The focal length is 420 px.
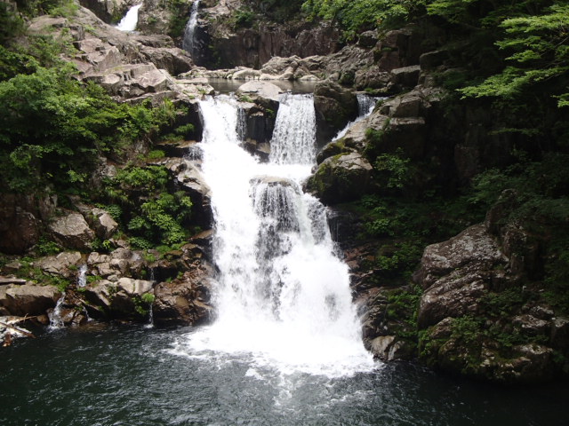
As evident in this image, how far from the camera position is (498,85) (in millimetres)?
13062

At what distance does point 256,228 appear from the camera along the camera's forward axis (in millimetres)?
17906

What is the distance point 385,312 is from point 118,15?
41.8 m

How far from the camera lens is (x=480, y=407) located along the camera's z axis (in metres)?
10.7

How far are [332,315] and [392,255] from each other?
10.4 feet

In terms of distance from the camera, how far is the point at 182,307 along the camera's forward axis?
1545 cm

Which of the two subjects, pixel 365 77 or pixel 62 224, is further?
pixel 365 77

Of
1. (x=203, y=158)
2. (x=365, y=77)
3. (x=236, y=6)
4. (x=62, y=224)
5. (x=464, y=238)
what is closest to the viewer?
(x=464, y=238)

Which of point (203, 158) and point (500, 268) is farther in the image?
point (203, 158)

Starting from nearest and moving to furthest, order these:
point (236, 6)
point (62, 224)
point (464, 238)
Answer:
point (464, 238), point (62, 224), point (236, 6)

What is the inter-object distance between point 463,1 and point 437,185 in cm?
691

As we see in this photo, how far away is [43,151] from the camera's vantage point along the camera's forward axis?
54.8 ft

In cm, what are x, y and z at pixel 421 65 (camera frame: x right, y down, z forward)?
(645, -695, 1961)

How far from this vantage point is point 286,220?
17.9 m

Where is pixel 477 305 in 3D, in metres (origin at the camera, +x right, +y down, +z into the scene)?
(5.69, 2.74, 12.30)

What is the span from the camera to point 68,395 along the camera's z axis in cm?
1121

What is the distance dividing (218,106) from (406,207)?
457 inches

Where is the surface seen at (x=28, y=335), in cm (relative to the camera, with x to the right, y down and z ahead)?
(-858, 409, 1398)

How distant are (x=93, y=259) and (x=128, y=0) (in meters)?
38.6

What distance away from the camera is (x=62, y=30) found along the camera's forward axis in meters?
21.9

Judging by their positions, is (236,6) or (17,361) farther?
(236,6)

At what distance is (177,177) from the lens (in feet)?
60.7

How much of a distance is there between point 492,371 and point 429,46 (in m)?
16.7
